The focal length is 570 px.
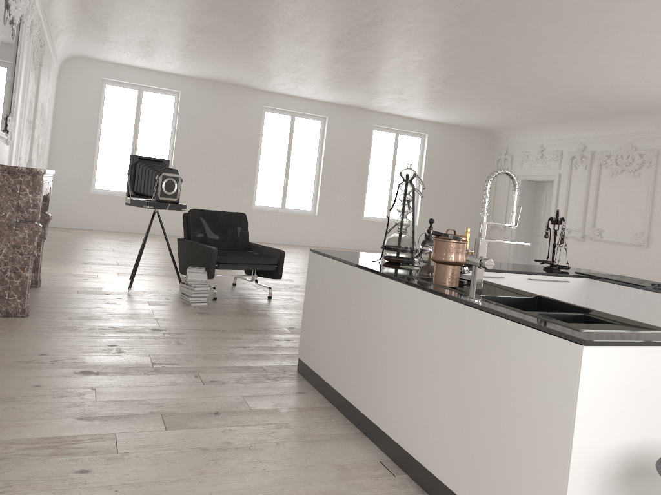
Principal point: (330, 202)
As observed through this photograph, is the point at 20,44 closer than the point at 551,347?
No

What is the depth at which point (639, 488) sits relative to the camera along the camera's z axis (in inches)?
77.3

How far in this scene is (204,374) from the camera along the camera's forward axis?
3.80m

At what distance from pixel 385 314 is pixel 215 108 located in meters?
11.7

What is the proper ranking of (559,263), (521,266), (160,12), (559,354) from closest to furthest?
(559,354), (521,266), (160,12), (559,263)

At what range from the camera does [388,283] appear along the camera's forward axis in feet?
9.87

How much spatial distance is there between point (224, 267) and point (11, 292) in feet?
7.19

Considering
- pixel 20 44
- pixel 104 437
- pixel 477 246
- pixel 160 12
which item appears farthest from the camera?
pixel 160 12

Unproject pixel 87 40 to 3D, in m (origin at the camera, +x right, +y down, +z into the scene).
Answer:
(-4.72, -3.13, 11.08)

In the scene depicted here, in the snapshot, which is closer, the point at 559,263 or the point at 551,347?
the point at 551,347

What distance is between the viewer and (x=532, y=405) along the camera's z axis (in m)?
2.00

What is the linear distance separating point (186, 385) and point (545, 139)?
1361 centimetres

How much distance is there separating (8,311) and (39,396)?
1884mm

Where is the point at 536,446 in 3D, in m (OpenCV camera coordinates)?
(0.71, 0.85, 1.97)

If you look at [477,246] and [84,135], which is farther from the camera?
[84,135]

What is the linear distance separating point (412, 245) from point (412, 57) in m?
6.66

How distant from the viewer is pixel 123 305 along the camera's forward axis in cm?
557

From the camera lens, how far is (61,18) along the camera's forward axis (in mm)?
9275

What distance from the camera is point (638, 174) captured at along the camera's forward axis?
12.5 m

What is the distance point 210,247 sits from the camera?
6.30 m

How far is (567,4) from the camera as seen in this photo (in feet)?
21.7

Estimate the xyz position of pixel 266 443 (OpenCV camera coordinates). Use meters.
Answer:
(-0.32, 1.21, 2.86)

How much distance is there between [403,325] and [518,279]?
162 centimetres
